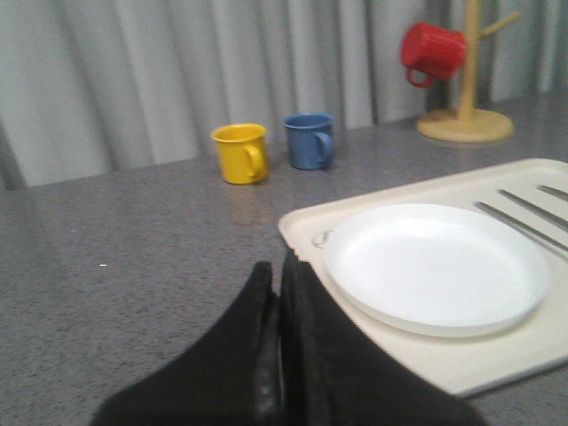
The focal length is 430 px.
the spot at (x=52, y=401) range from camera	308 mm
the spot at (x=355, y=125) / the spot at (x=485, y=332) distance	534 mm
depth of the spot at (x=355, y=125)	803 mm
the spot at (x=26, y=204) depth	626 mm
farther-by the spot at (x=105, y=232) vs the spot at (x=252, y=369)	458 mm
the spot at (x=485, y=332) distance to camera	319 mm
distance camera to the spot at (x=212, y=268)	436 mm
